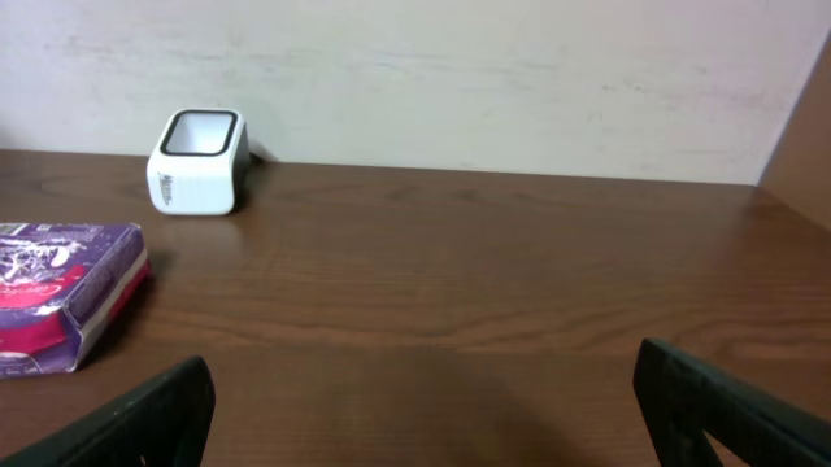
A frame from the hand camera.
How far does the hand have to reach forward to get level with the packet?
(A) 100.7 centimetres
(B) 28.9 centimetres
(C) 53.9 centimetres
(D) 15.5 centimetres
D
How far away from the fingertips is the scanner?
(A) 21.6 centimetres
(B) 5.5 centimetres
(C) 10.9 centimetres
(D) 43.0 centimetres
D
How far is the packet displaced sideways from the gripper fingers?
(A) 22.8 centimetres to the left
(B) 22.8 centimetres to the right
A
